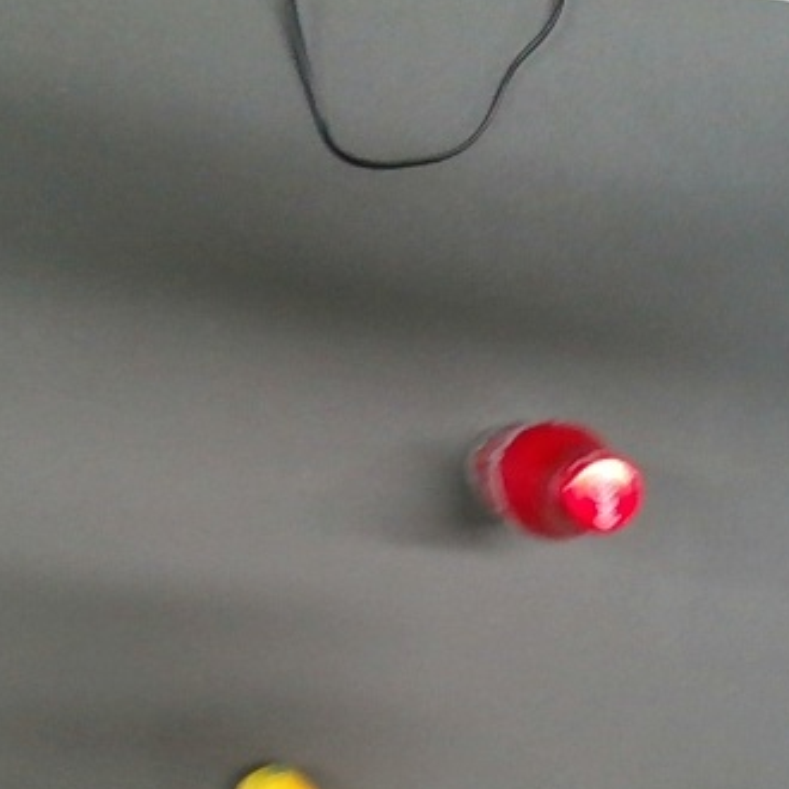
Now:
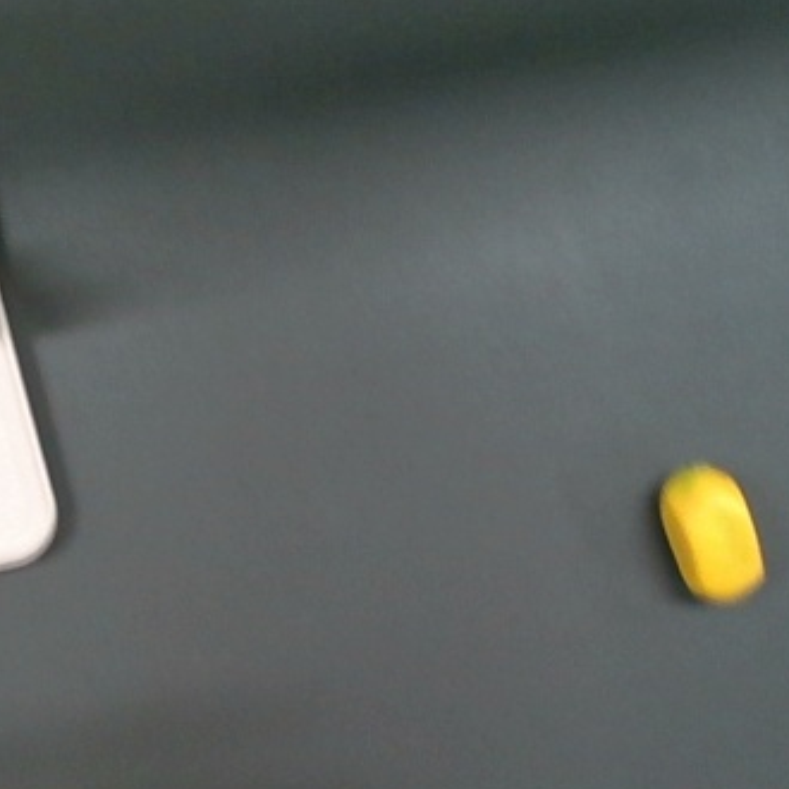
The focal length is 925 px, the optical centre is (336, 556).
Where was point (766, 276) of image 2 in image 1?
[421, 591]
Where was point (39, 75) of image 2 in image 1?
out of view
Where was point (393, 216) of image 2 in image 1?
[50, 407]
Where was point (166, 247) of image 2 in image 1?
out of view
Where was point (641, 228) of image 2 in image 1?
[306, 502]
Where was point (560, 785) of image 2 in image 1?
out of view
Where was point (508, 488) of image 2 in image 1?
[96, 724]
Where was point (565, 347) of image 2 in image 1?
[194, 599]
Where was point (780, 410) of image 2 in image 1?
[400, 729]
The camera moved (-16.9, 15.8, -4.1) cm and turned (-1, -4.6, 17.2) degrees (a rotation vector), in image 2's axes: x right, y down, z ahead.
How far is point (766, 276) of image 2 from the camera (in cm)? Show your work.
Match in image 1: (421, 591)
Lens distortion: small
Without the rotation = (421, 591) rotated by (1, 4.6, -17.2) degrees = (500, 537)
Parallax in x = 500 - 766 = -266 px
Pixels from centre = 500 - 336 = 164 px
Depth = (focal length * move right - pixels from centre * move ahead) / parallax = (925 * (-16.9) - 164 * (-4.1)) / (-266) = (-15632.5 - (-672.4)) / (-266) = -14960.1 / (-266) = 56.2 cm
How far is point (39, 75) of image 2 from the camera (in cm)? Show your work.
Match in image 1: out of view, so can't triangulate
Depth by eye ≈ 54.8 cm
